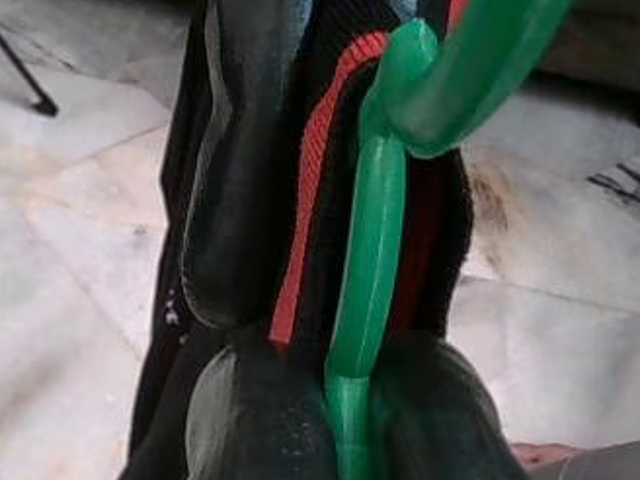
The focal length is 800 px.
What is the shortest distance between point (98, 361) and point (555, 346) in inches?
25.32

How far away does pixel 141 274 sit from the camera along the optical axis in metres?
1.085

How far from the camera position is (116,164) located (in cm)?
121.2

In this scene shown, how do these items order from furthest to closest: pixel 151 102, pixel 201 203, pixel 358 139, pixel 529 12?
pixel 151 102 > pixel 201 203 > pixel 358 139 > pixel 529 12

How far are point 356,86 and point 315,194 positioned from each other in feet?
0.042

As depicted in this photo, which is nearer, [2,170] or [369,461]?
[369,461]

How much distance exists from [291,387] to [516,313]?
1.140m

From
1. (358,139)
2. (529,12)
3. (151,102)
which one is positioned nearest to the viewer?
(529,12)

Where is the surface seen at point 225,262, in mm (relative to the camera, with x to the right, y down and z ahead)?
(-12, 3, 101)

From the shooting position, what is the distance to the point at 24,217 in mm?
1108

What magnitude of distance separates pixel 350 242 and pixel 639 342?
121.4 cm

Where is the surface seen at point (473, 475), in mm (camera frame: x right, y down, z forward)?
(13, 19, 64)

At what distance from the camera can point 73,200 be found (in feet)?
3.767

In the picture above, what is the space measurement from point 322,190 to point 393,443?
3.0 cm

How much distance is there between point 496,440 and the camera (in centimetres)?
6.9

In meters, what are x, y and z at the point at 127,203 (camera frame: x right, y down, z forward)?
(-0.284, -0.052, 1.164)

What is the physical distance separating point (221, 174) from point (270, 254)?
0.012 m

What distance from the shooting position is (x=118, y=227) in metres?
1.131

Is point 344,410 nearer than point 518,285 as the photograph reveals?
Yes

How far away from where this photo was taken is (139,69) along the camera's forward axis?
1371 mm

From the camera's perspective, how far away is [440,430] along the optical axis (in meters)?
0.069

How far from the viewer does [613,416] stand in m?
1.085

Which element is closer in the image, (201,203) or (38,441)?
(201,203)
